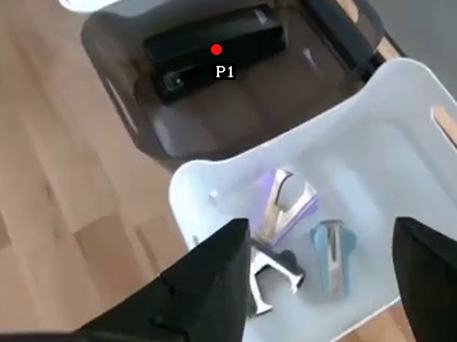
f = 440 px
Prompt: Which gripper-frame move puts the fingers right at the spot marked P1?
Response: left 2.7 inches, up 0.5 inches and forward 10.9 inches

